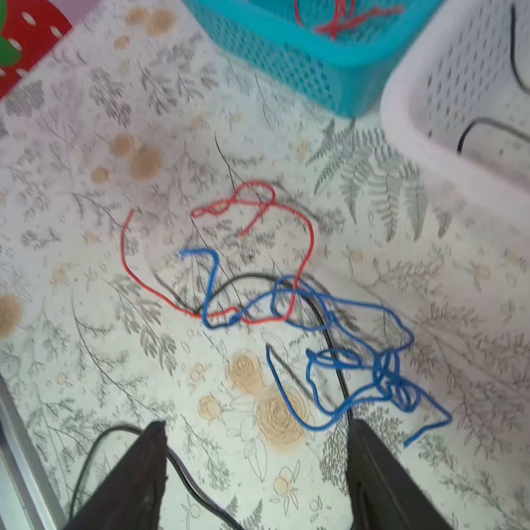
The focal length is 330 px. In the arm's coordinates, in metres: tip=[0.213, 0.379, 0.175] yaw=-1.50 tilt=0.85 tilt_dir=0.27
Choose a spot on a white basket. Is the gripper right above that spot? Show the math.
White basket: at (508, 191)
Going straight down, the gripper lands at: (303, 407)
Gap right in the image ≈ 0.107 m
Gap up in the image ≈ 0.088 m
Image right, in the arm's axes = (cos(yaw), sin(yaw)) = (cos(-1.50), sin(-1.50)) = (0.071, -0.997)
Image up, in the arm's axes = (-sin(yaw), cos(yaw)) = (0.997, 0.071)
Move = gap right * image right + gap up * image up = 0.107 * (0.071, -0.997) + 0.088 * (0.997, 0.071) = (0.095, -0.100) m
Target = tip + move = (0.213, 0.379) + (0.095, -0.100) = (0.308, 0.279) m
Length of the move = sqrt(0.095^2 + (-0.100)^2) = 0.138 m
Lined up (within 0.02 m)? 0.138 >= 0.02, so no
